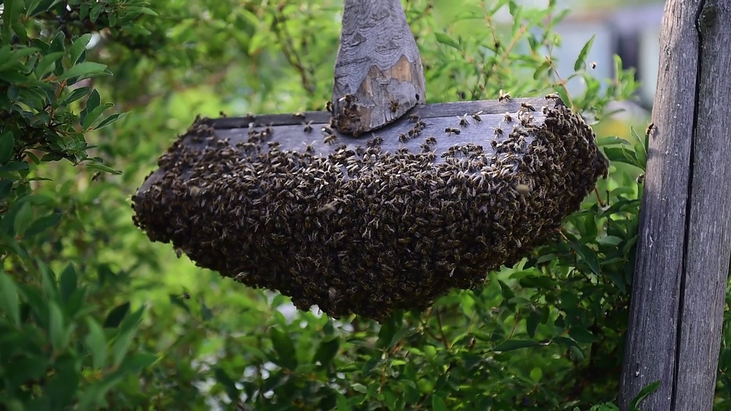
So which is further, the bee cluster or the green leaf at pixel (125, 335)?
Answer:
The bee cluster, I'd say.
So which is further, the spot at (558, 246) or the spot at (475, 188)?
Answer:
The spot at (558, 246), I'd say.
how far the weathered wood plank at pixel (392, 142) from the green leaf at pixel (125, 335)
Answer:
The distance is about 34.0 cm.
How far is the weathered wood plank at pixel (392, 142) from me, looking through this camera?
Answer:
Its depth is about 86.7 cm.
What's the depth to the spot at (673, 61)?
Answer:
It's roughly 86.9 cm from the lens.
Guess how far the spot at (487, 113) is from the lens.
Answer:
Around 85.3 cm.
Estimate how far the bee cluster at pixel (367, 211) lies from the spot at (475, 188) in the physical scene.
Answer:
Approximately 10.3 cm.
